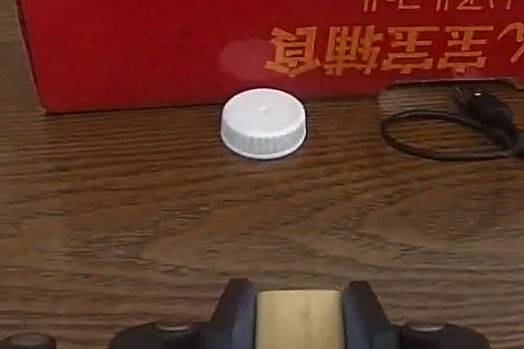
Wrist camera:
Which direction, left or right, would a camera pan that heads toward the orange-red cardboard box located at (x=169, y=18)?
left
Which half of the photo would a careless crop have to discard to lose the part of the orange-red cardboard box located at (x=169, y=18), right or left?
left
